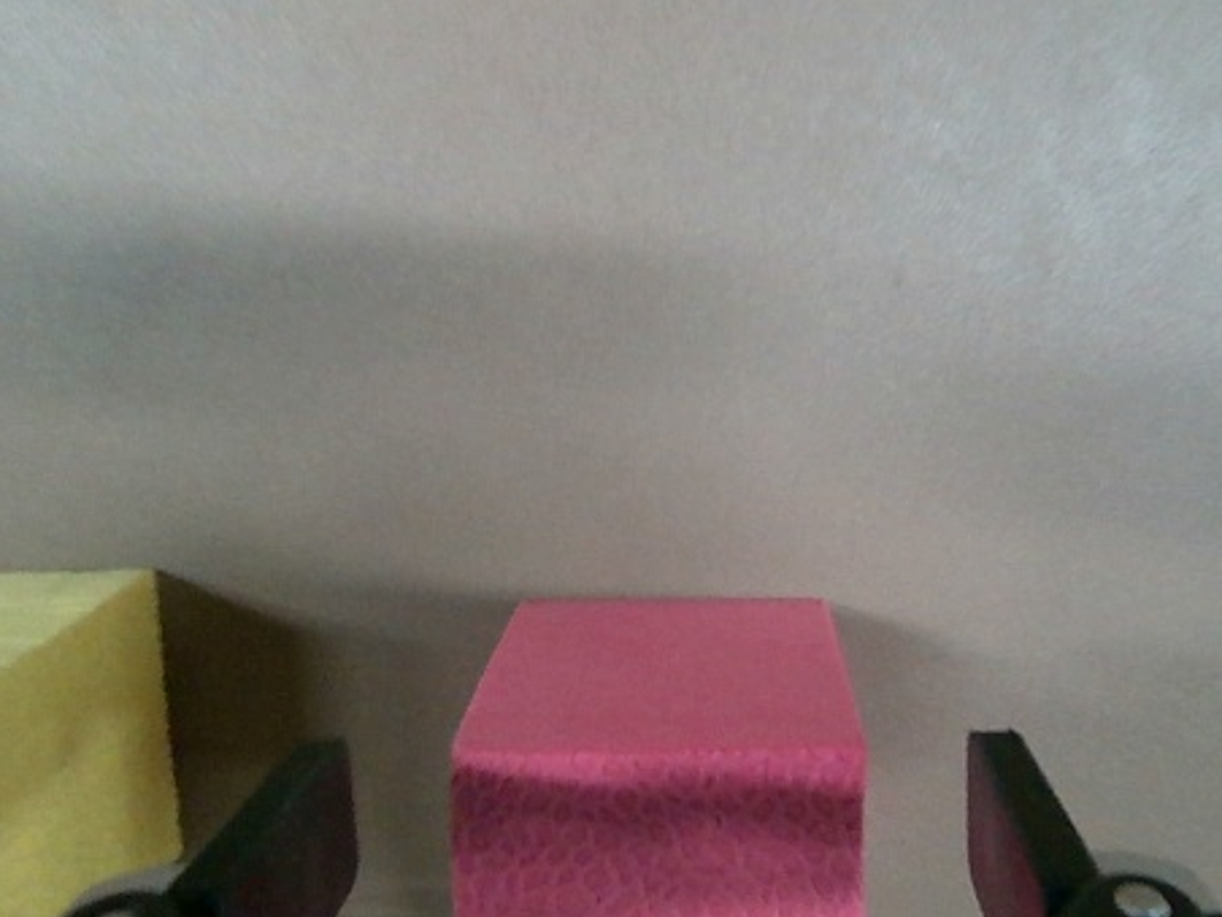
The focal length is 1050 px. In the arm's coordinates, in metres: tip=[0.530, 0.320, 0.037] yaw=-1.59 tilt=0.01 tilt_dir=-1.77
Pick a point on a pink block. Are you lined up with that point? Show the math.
Pink block: at (661, 758)
Where the gripper would land: (661, 750)
Error right in the picture ≈ 0.001 m
Error up in the picture ≈ 0.008 m
Picture right, in the arm's axes = (cos(yaw), sin(yaw)) = (cos(-1.59), sin(-1.59)) = (-0.019, -1.000)
Picture up, in the arm's axes = (-sin(yaw), cos(yaw)) = (1.000, -0.019)
Move = error right × picture right + error up × picture up = 0.001 × (-0.019, -1.000) + 0.008 × (1.000, -0.019) = (0.008, -0.001) m
Goal = tip + move = (0.530, 0.320) + (0.008, -0.001) = (0.538, 0.319) m
Distance to move = √(0.008² + (-0.001)²) = 0.008 m
Lined up (within 0.02 m)? 0.008 < 0.02, so yes
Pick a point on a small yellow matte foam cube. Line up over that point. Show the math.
Small yellow matte foam cube: at (17, 785)
Where the gripper would land: (661, 750)
Error right in the picture ≈ -0.099 m
Error up in the picture ≈ -0.003 m
Picture right, in the arm's axes = (cos(yaw), sin(yaw)) = (cos(-1.59), sin(-1.59)) = (-0.019, -1.000)
Picture up, in the arm's axes = (-sin(yaw), cos(yaw)) = (1.000, -0.019)
Move = error right × picture right + error up × picture up = -0.099 × (-0.019, -1.000) + (-0.003) × (1.000, -0.019) = (-0.001, 0.099) m
Goal = tip + move = (0.530, 0.320) + (-0.001, 0.099) = (0.529, 0.419) m
Distance to move = √((-0.001)² + 0.099²) = 0.099 m
Lined up already (within 0.02 m)? 0.099 ≥ 0.02, so no
